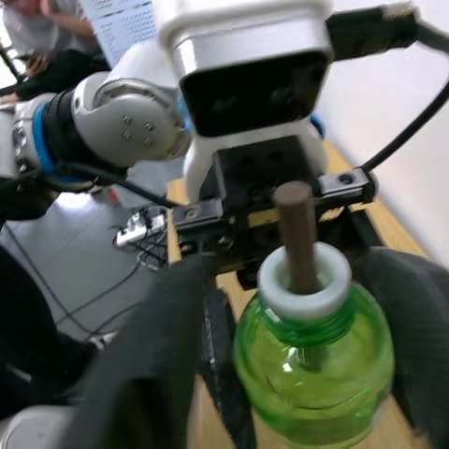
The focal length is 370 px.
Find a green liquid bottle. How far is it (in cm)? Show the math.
Location: (314, 362)
Endpoints: (234, 345), (391, 345)
Apparent size = 391 - 234 = 157 px
True size ≈ 4.0 cm
Depth = focal length × true size / apparent size = 370 × 4.0 / 157 = 9.4 cm
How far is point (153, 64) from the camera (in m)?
0.221
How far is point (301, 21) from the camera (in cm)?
9.5
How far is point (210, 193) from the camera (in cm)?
15.4
